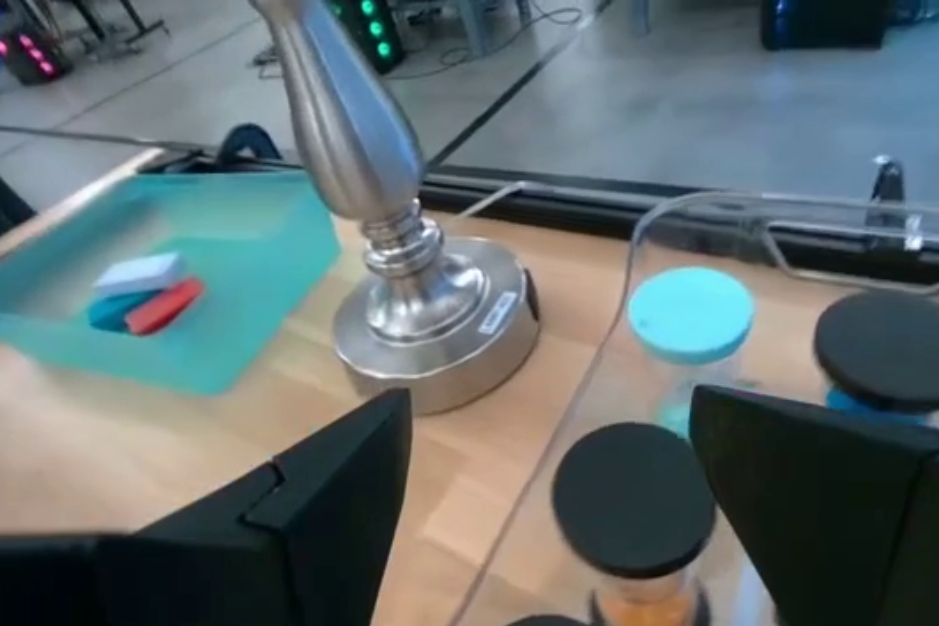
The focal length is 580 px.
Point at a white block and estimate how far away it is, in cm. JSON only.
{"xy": [151, 273], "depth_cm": 47.6}
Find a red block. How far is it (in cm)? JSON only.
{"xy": [151, 312], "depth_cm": 45.8}
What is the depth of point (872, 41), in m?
2.27
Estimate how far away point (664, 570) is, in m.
0.15
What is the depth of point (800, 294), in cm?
33.6
